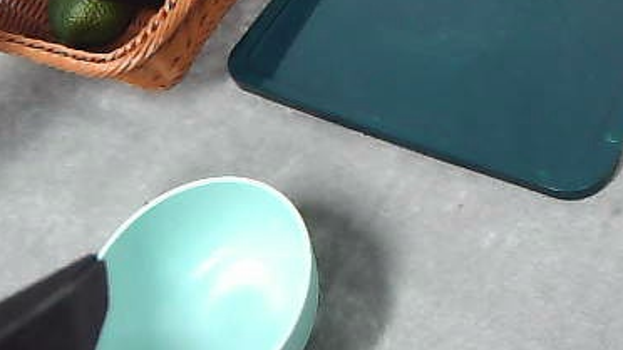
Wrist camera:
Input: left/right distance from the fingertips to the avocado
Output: Left by 7.8 in.
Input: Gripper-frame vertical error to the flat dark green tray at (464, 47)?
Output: Down by 2.7 in.
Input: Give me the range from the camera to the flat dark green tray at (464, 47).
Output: 18.4 in.
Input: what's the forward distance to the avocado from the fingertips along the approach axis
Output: 15.5 in.
